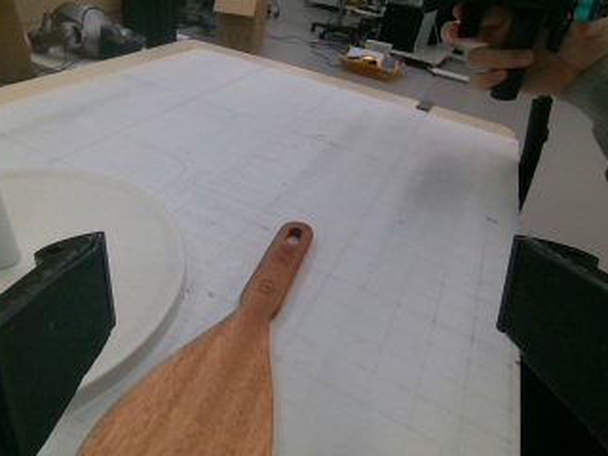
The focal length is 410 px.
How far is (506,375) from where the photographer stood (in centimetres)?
24.5

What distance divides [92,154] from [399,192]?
0.28 m

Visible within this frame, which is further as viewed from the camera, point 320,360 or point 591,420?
point 320,360

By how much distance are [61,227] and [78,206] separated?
0.03 meters

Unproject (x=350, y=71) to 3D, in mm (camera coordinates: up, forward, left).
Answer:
(1138, 3034, -329)

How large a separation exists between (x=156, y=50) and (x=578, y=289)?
69.3 centimetres

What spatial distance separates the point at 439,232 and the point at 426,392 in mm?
158

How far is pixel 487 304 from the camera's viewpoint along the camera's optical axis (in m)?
0.29

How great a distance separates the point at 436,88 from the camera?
3059 millimetres

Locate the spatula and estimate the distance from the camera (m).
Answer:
[217,380], 0.196 m

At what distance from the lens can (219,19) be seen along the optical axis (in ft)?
9.37

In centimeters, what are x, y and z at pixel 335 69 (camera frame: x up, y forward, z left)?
(116.1, 304.7, -22.1)

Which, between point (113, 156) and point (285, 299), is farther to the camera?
point (113, 156)

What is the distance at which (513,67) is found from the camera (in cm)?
39.0

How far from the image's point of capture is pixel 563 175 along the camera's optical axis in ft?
7.07

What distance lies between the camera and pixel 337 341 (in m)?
0.24

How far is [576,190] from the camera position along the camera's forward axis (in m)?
2.02

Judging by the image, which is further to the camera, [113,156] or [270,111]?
[270,111]
